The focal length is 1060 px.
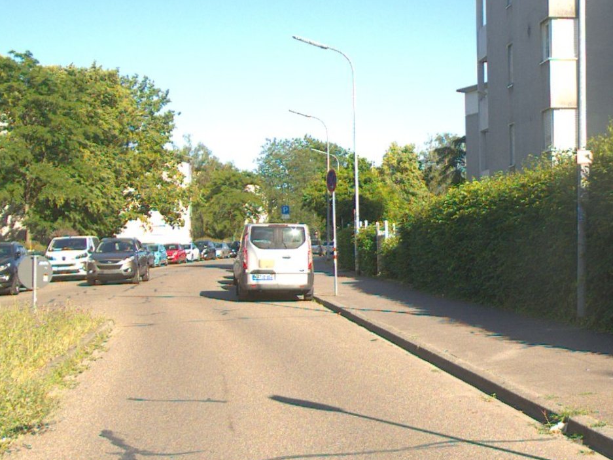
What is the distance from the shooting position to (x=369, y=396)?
34.3 feet

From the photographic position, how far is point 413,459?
292 inches

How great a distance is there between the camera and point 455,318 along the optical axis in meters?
18.3

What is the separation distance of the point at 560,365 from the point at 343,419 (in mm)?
3147

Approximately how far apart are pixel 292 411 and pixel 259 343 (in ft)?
22.0

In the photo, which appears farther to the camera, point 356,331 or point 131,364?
point 356,331

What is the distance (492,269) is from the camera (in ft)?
68.7

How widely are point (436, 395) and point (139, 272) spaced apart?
30822 millimetres

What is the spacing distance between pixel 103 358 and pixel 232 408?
4.92 meters

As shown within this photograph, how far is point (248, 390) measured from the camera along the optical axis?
1096 centimetres

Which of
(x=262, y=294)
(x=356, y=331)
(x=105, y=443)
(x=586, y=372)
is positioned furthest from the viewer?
(x=262, y=294)

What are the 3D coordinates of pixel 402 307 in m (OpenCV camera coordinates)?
(1.97, 1.53, 21.65)

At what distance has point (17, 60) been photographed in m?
71.2

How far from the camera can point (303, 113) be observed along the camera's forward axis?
65.6 meters

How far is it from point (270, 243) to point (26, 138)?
46.1 meters

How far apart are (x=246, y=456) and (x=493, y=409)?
9.07ft

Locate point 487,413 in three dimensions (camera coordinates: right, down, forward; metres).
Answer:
(1.59, 1.55, 9.19)

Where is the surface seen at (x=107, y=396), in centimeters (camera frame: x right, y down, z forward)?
(-196, 158, 1083)

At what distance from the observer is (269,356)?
14298 mm

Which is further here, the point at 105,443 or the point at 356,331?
the point at 356,331

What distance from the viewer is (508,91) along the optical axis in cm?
3756

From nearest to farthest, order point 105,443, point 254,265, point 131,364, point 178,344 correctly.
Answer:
point 105,443 < point 131,364 < point 178,344 < point 254,265
